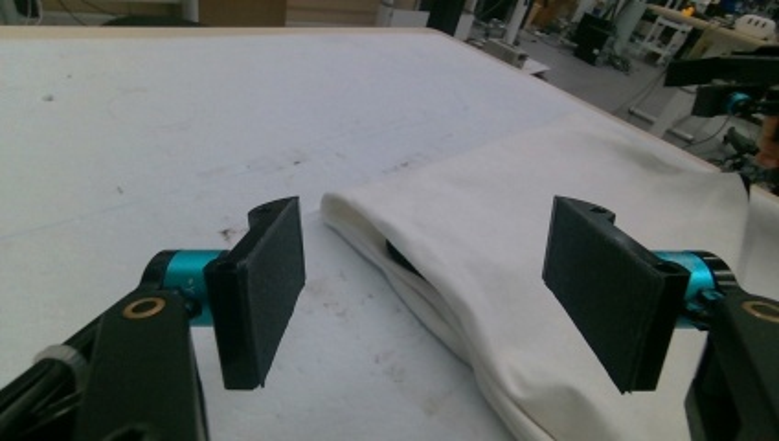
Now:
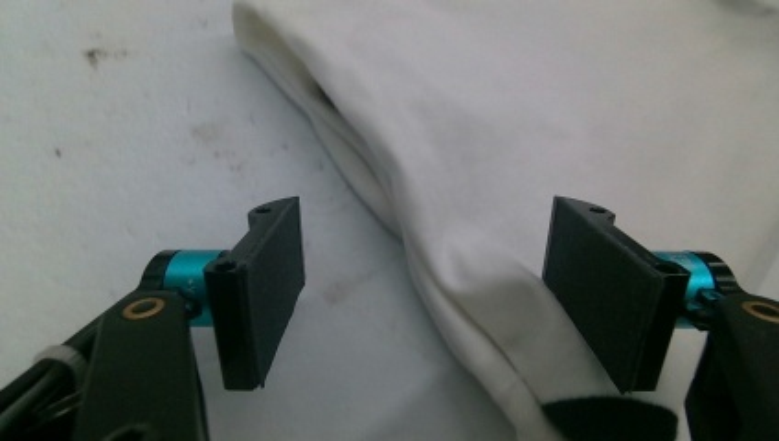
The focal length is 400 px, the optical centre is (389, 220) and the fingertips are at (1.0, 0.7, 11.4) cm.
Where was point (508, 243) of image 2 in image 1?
[544, 359]
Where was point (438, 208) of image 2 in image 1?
[495, 338]
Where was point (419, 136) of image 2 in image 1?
[474, 286]
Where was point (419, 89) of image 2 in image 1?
[466, 251]
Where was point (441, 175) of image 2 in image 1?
[492, 314]
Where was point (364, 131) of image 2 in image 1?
[439, 286]
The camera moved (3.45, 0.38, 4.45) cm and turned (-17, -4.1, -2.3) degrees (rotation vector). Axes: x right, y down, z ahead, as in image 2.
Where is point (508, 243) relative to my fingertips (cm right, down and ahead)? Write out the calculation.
In image 1: (544, 359)
Lens distortion: small
Without the rotation = (544, 359) rotated by (17, 4.1, 2.3) degrees = (565, 244)
Shift in x = 565 − 508 = 57 px
Pixels from centre = 565 − 389 = 176 px
Depth = (focal length × move right − pixels from centre × move ahead) / shift = (400 × 3.45 − 176 × 4.45) / 57 = (1380 − 783.2) / 57 = 596.8 / 57 = 10.5 cm
Right of the camera = (x − centre x) × depth / focal length = (508 − 389) × 10.5 / 400 = 3.1 cm
Down from the camera = (y − centre y) × depth / focal length = (243 − 220) × 10.5 / 400 = 0.6 cm
Offset = (right, down, depth) − fingertips = (3.1, 0.6, 10.5) − (1.0, 0.7, 11.4) = (2.1, -0.1, -0.9) cm
Is that point where the fingertips would close? maybe
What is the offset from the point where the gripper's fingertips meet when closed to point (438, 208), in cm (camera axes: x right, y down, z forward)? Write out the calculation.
In image 1: (495, 338)
Lens distortion: small
Without the rotation = (495, 338) rotated by (17, 4.1, 2.3) degrees = (519, 222)
Shift in x = 519 − 438 = 81 px
Pixels from centre = 519 − 389 = 130 px
Depth = (focal length × move right − pixels from centre × move ahead) / shift = (400 × 3.45 − 130 × 4.45) / 81 = (1380 − 578.5) / 81 = 801.5 / 81 = 9.9 cm
Right of the camera = (x − centre x) × depth / focal length = (438 − 389) × 9.9 / 400 = 1.2 cm
Down from the camera = (y − centre y) × depth / focal length = (208 − 220) × 9.9 / 400 = -0.3 cm
Offset = (right, down, depth) − fingertips = (1.2, -0.3, 9.9) − (1.0, 0.7, 11.4) = (0.2, -1.0, -1.5) cm
Is that point where the fingertips would close? maybe
